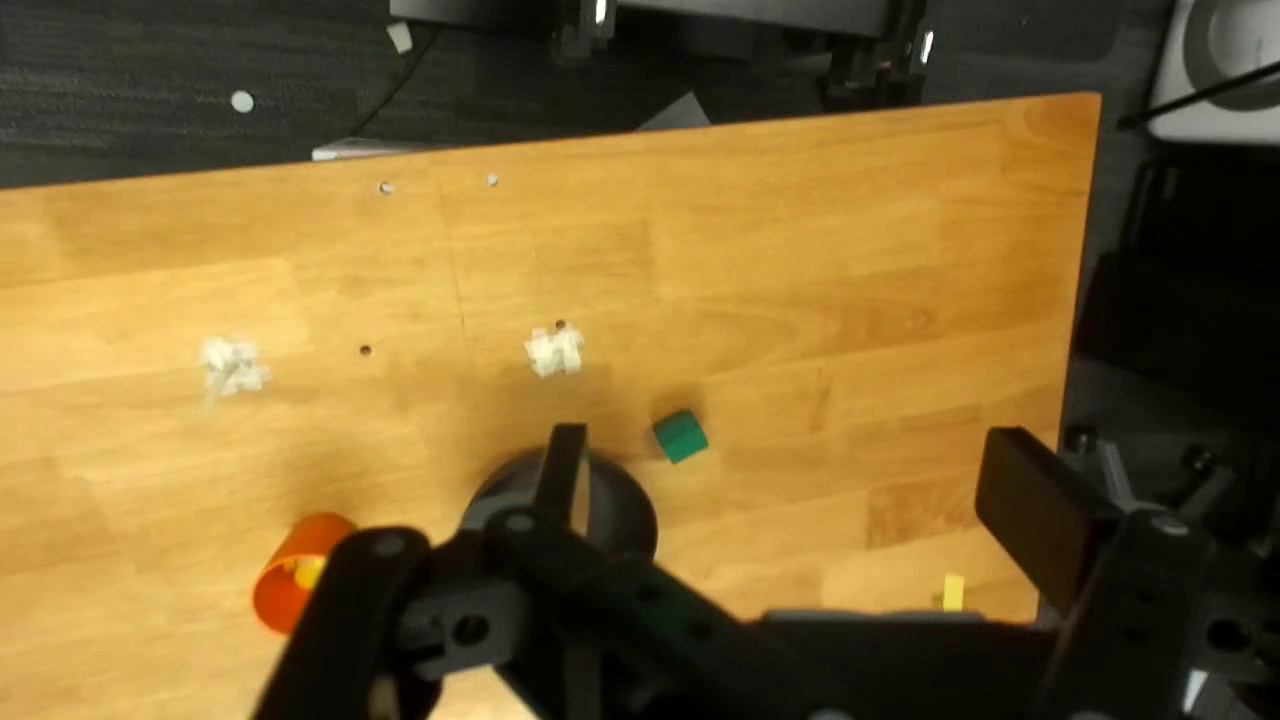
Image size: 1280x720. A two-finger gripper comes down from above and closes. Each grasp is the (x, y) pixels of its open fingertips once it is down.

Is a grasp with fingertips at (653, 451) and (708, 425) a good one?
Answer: Yes

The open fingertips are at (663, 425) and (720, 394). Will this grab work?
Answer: No

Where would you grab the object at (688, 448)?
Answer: [[649, 447], [706, 415]]

